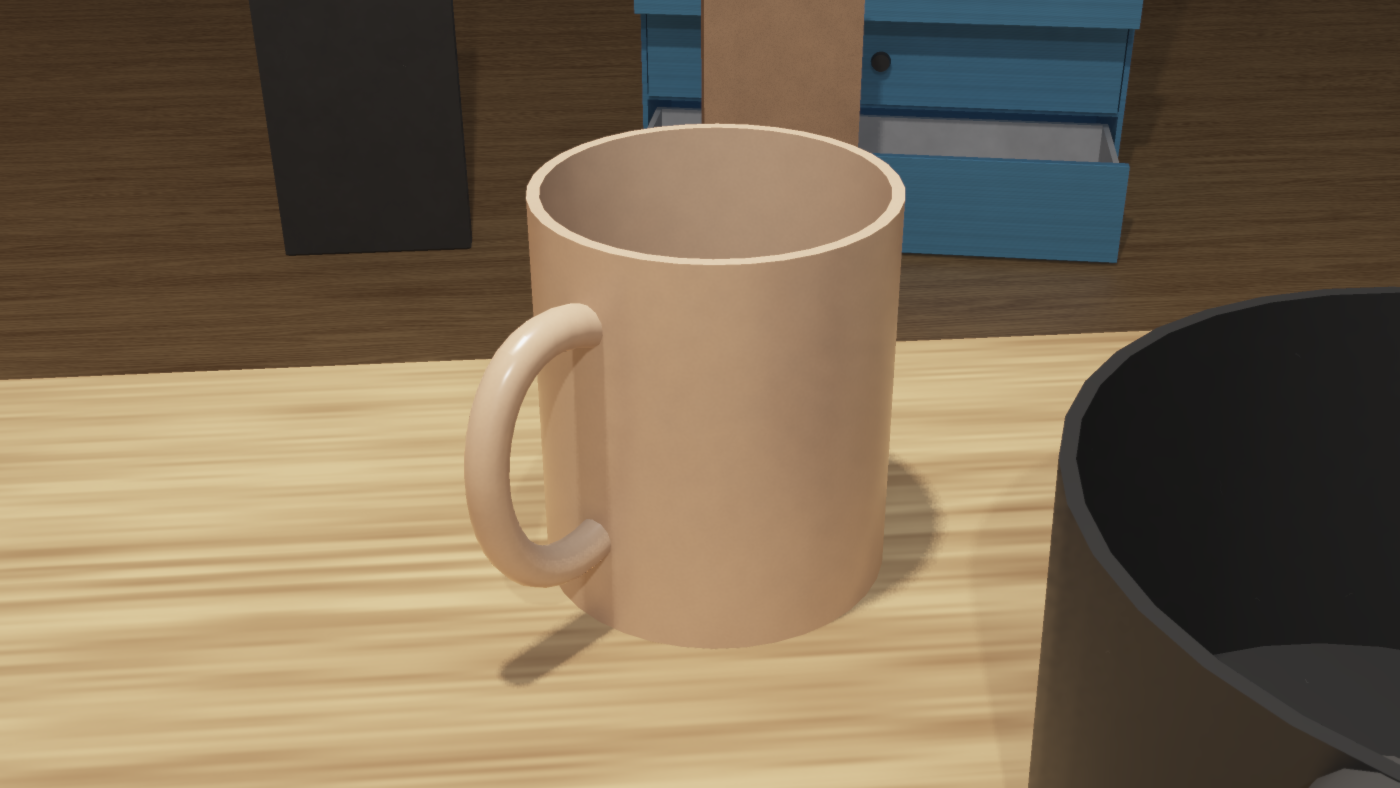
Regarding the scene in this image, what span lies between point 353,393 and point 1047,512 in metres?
0.215

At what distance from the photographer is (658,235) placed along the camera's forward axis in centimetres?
41.4

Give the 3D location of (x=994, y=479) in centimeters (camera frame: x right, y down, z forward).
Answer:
(8.4, 2.4, 44.3)

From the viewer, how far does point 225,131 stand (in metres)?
2.555

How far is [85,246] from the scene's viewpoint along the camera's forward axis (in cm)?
214.8

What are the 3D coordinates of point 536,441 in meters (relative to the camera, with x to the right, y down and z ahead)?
(-0.049, 0.014, 0.463)

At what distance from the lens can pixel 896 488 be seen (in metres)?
0.440

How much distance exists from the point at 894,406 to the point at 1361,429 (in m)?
0.161

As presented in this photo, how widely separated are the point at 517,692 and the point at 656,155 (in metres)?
0.141

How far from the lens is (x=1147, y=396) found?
0.316 metres

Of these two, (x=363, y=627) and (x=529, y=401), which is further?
(x=529, y=401)

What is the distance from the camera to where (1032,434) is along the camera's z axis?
0.465m

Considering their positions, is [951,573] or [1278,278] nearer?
[951,573]

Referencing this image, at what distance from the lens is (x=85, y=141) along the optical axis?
2.516m

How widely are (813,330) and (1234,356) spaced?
8.9cm

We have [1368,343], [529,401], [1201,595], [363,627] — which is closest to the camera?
[1368,343]

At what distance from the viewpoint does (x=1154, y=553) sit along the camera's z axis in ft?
1.121
